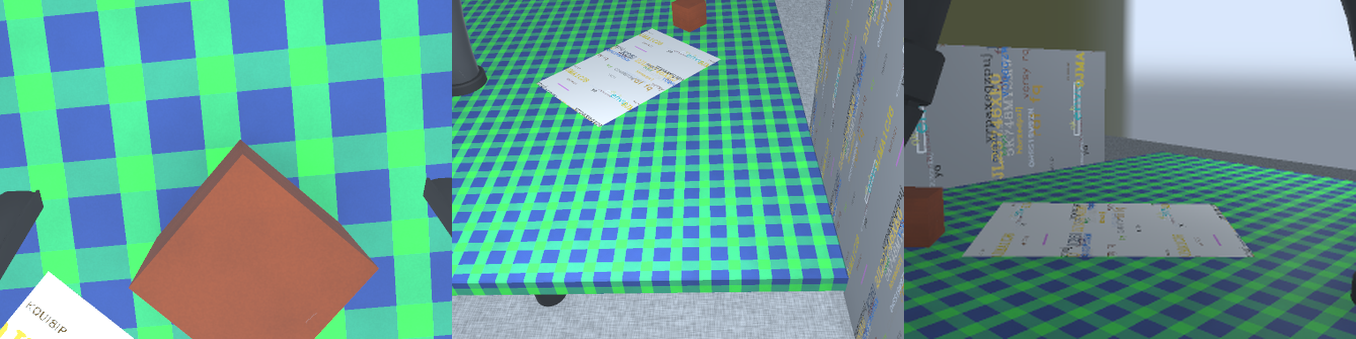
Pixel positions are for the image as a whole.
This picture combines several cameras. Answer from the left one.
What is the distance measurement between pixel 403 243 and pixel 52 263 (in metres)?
0.144

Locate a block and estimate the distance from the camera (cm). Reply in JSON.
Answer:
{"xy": [251, 268], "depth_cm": 14.0}

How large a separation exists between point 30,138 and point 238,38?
0.092 m

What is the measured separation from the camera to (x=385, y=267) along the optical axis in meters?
0.194

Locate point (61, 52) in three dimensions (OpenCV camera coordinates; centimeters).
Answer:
(-6.5, -4.6, 18.4)

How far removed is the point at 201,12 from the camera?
18.1cm

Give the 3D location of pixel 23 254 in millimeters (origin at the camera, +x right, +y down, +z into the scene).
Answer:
(-84, 35, 196)

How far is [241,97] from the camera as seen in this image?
0.185 m

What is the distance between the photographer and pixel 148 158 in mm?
190

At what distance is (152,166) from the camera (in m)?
0.190

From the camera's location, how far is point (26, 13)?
0.182m

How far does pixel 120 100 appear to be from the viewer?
0.611ft

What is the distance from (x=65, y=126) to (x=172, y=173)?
4.6 cm

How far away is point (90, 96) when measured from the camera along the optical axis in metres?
0.186
